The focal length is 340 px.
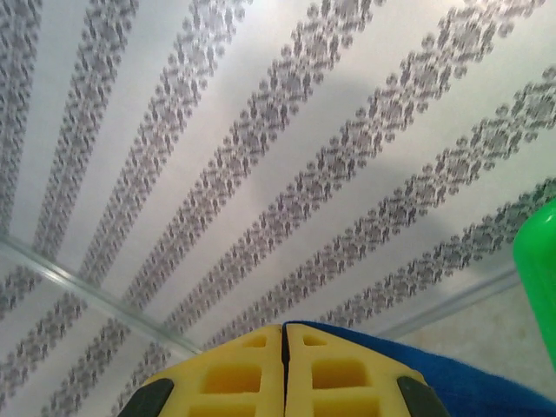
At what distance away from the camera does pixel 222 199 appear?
0.655 metres

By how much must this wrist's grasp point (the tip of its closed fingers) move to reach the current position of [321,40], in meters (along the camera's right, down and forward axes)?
(0.055, -0.260, 0.351)

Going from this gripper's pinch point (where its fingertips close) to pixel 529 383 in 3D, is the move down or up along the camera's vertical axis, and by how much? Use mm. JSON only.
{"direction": "down", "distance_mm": 187}

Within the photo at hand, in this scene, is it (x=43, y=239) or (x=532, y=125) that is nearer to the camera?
(x=532, y=125)

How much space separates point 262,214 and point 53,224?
0.551 m

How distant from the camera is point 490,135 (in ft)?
1.511

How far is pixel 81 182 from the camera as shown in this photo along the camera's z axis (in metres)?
0.723

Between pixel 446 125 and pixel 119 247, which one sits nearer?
pixel 446 125

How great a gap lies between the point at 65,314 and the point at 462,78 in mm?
1016

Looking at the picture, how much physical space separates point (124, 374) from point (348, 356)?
1.002 meters

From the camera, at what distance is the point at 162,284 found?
0.872 m

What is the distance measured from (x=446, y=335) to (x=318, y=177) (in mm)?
357

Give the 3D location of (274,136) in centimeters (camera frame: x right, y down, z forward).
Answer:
(-0.5, -12.0, 54.7)

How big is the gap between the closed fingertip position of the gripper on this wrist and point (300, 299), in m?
0.700

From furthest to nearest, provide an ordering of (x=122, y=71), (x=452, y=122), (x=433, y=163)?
(x=122, y=71)
(x=433, y=163)
(x=452, y=122)

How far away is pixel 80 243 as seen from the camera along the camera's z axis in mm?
848

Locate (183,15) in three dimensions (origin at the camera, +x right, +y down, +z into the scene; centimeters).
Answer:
(-13.1, -27.3, 46.9)

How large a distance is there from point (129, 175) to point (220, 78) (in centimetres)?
29.7

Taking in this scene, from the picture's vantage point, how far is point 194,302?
34.90 inches

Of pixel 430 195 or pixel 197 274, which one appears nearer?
pixel 430 195

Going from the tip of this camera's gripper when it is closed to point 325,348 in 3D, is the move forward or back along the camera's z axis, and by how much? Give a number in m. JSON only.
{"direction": "back", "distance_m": 0.019}

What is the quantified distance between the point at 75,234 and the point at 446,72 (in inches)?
33.51

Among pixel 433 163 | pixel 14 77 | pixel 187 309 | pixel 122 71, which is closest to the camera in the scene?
pixel 433 163

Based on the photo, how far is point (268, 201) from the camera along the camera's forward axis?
2.065ft

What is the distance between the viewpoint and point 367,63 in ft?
1.467

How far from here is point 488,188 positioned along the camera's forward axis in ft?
1.661

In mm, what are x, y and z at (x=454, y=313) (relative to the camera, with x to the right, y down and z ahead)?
(318, 182, 610)
